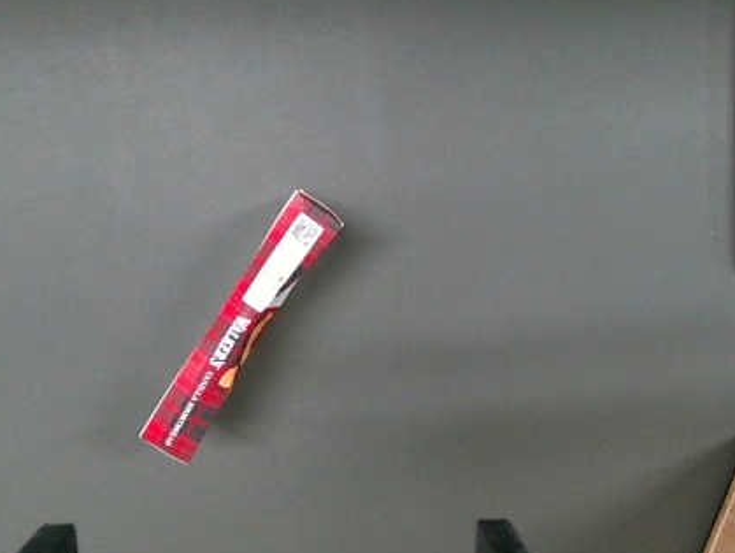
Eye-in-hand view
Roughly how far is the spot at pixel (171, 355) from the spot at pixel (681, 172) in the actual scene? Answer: Approximately 0.444m.
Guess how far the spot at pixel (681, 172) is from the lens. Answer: Approximately 0.572m.
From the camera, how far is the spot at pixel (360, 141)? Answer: Approximately 0.547m.
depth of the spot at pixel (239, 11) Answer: Approximately 0.529m.
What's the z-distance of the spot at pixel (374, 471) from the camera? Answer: Approximately 0.581m.
